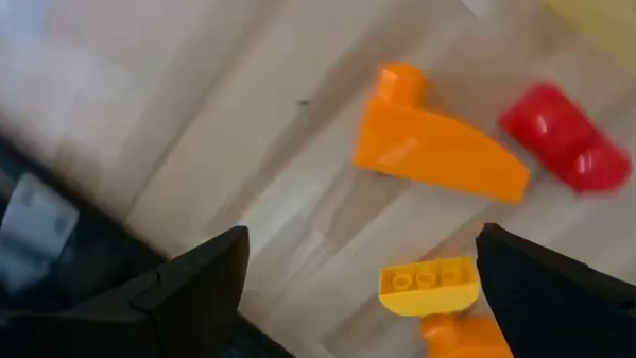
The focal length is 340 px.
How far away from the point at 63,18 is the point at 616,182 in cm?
34.8

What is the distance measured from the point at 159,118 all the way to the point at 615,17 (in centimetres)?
28.2

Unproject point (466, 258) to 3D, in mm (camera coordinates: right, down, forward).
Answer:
(103, 55, 235)

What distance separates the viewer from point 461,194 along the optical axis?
223mm

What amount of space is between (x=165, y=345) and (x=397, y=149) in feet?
0.497

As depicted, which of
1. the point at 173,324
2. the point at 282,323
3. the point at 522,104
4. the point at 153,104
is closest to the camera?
the point at 173,324

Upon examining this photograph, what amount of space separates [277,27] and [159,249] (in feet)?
0.676

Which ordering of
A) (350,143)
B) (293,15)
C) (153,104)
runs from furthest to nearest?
(153,104)
(350,143)
(293,15)

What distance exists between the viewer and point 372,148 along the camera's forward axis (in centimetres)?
19.1

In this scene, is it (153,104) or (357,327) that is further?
(357,327)

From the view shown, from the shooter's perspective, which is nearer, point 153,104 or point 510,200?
point 510,200

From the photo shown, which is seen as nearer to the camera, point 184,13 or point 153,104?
point 184,13

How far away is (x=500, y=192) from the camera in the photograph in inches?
7.30

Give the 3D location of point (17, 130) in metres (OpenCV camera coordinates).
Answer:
(-0.241, -0.039, 0.281)

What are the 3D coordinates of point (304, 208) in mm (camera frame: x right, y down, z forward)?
(-10, 22, 252)

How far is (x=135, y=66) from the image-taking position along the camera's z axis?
23.9cm

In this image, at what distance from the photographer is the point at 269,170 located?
24.6 centimetres

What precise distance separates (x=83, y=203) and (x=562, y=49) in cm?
34.8

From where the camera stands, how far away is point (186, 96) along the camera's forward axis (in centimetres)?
23.9

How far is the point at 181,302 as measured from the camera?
6.9cm

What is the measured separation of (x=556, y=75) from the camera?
0.612ft

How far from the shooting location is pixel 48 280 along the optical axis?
0.223 m

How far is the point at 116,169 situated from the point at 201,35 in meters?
0.130
